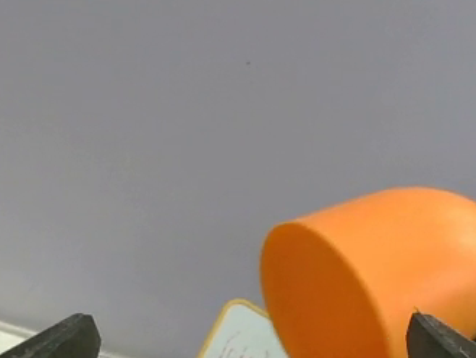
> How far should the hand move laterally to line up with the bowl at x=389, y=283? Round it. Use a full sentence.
Seen from the wrist camera, the bowl at x=389, y=283 is offset from the fingertips by 5 cm to the right.
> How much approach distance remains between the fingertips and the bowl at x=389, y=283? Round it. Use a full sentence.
The forward distance from the fingertips along the tool axis to the bowl at x=389, y=283 is 4 cm.
